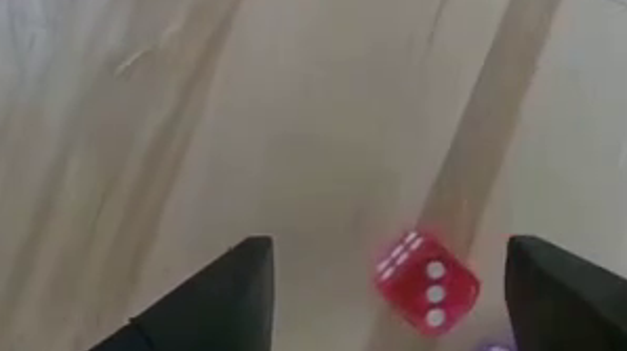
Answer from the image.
(1) If a marble started at the small red die near (428, 284) and rolled straight toward the right edge of the photo, would it cross the photo's centre line?
A: no B: yes
Solution: A: no
(2) Which side edge of the frame is the small red die near (428, 284) closest to: left or right?
A: left B: right
Solution: B: right
